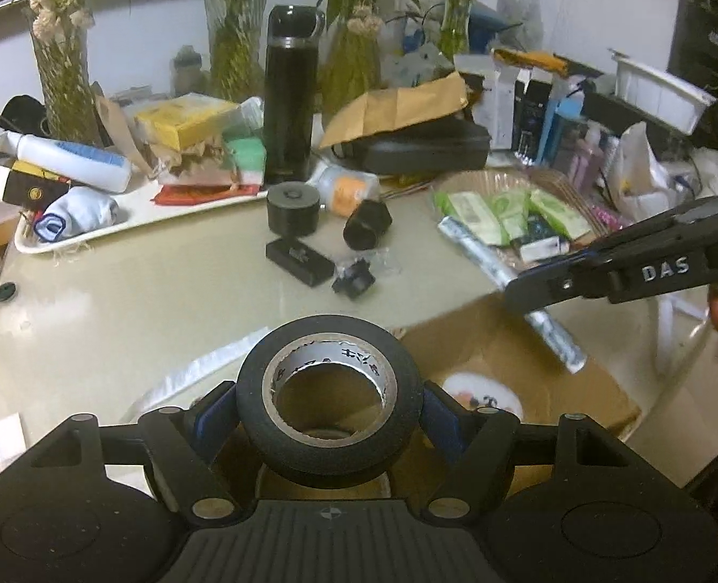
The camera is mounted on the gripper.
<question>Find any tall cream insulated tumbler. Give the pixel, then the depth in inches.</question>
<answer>Tall cream insulated tumbler not found</answer>
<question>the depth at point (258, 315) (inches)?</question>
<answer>13.2</answer>
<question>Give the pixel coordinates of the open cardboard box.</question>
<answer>(548, 371)</answer>
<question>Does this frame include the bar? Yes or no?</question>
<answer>Yes</answer>
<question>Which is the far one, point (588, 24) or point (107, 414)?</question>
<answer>point (588, 24)</answer>
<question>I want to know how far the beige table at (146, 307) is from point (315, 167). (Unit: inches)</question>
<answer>12.7</answer>
